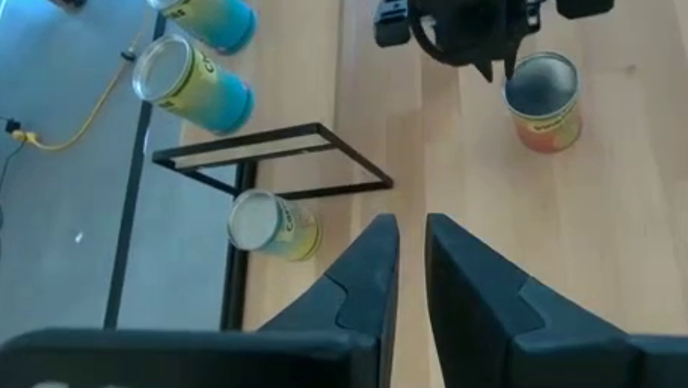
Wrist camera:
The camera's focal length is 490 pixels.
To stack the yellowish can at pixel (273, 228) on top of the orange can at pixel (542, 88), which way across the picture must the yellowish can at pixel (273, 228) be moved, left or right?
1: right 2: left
1
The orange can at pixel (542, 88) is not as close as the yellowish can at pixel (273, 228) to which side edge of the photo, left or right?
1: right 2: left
2
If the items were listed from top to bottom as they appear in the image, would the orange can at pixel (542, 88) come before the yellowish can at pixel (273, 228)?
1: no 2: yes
2
